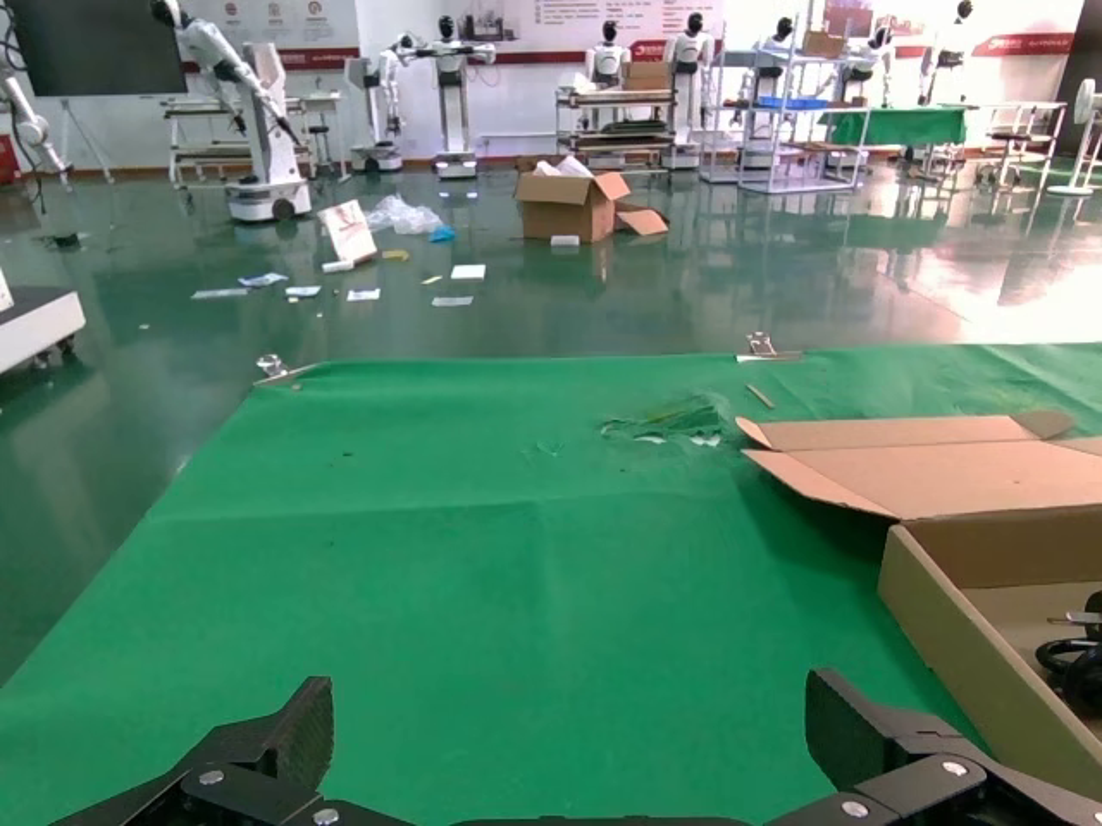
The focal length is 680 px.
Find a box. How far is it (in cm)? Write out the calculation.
Position in the image: (563, 205)
Opposite edges: (522, 208), (614, 207)
Size in the image = √((614 − 522)² + (208 − 207)²) = 92 px
Actual size ≈ 54.9 cm
Depth = focal length × actual size ÷ size in the image = 680 × 54.9 ÷ 92 = 405.8 cm
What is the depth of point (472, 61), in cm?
513.1
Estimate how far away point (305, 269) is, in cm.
374.5
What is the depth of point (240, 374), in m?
2.549
